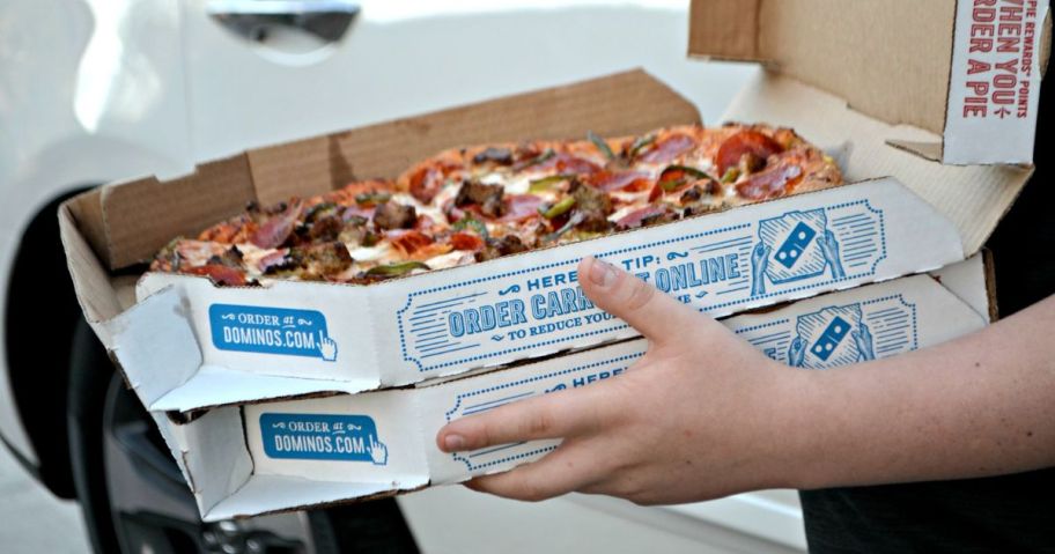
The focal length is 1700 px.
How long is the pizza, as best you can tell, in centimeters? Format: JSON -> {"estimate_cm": 34.5}
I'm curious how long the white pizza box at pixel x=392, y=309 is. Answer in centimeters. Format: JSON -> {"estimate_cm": 38.9}
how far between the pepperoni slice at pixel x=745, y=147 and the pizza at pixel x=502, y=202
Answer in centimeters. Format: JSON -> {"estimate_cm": 12.8}
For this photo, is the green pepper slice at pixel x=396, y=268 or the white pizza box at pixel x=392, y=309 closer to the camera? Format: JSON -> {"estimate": "white pizza box"}
